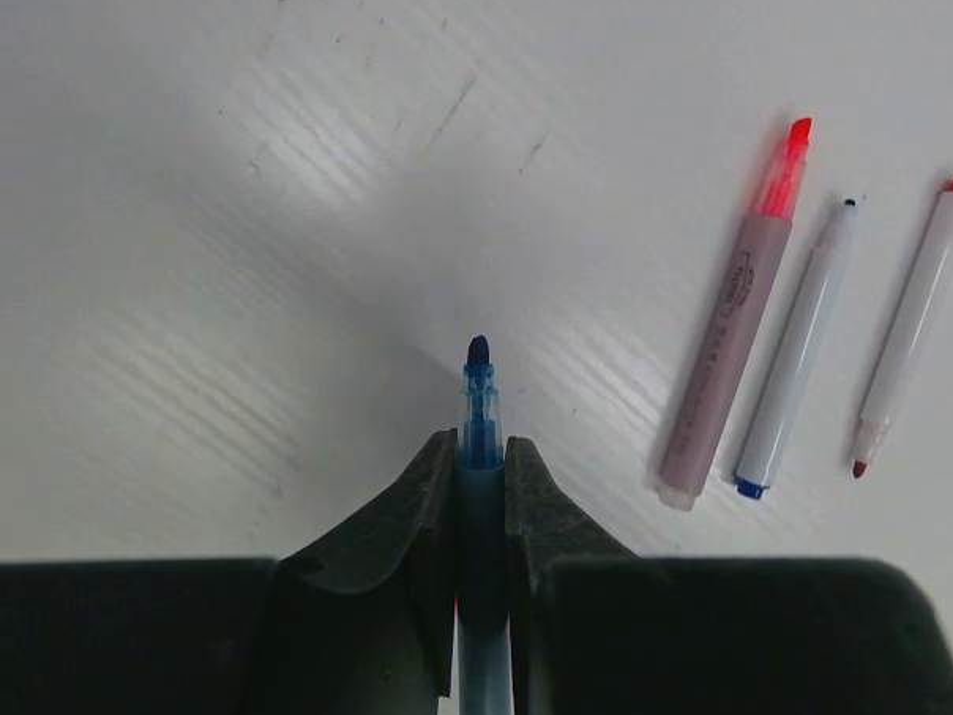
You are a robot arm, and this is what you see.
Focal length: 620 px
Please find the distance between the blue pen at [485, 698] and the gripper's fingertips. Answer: 2.2 inches
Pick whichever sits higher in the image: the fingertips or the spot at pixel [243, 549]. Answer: the fingertips
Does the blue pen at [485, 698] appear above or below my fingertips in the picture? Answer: below
